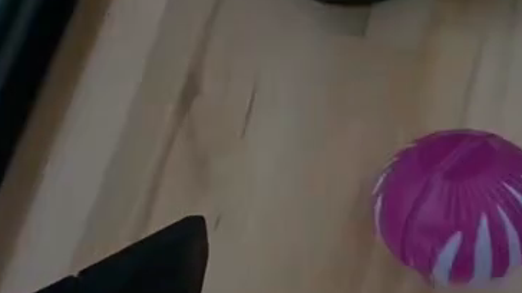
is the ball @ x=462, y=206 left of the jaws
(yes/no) No.
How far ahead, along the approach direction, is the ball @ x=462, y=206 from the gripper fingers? Around 2.5 cm.
